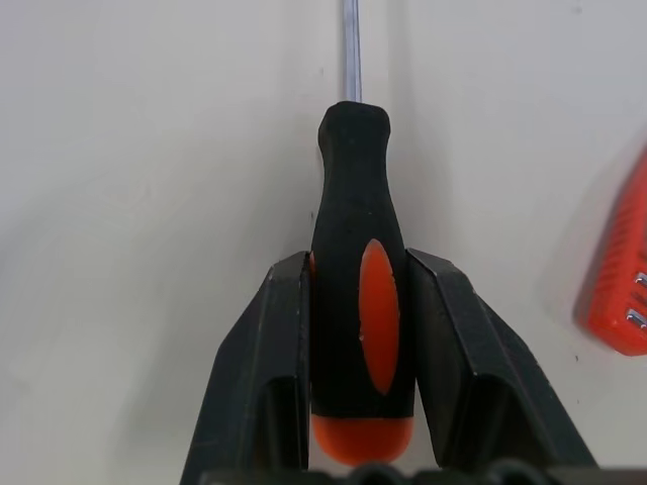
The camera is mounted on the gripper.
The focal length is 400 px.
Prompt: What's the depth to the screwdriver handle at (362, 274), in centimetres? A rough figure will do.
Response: 8

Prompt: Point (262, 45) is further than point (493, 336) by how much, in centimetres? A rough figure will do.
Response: 7

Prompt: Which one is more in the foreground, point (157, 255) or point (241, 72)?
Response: point (157, 255)

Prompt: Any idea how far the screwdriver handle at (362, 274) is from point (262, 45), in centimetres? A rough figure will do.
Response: 9

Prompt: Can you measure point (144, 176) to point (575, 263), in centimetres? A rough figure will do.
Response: 13

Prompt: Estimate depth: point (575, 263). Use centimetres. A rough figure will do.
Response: 12

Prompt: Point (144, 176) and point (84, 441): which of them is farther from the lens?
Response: point (144, 176)

